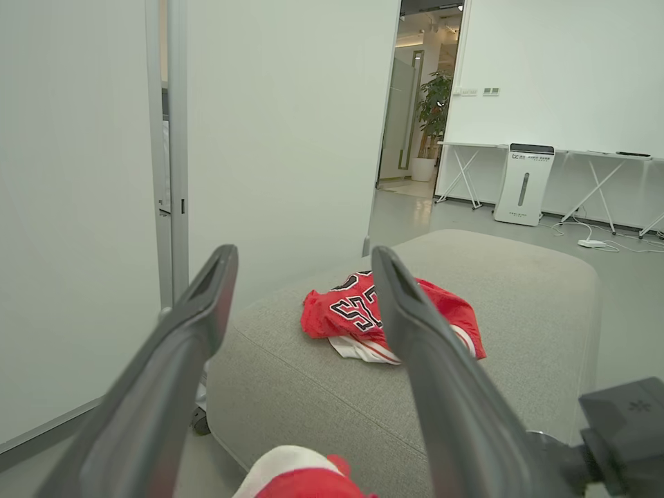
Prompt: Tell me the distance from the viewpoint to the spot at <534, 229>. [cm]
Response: about 327 cm

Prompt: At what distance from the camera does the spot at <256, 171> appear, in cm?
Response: about 93 cm

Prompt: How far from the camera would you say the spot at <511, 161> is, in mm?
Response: about 3305 mm

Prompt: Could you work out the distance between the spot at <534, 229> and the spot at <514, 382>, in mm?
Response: about 3238 mm

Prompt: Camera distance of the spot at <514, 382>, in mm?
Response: about 477 mm

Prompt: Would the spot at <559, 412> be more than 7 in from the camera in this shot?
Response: yes

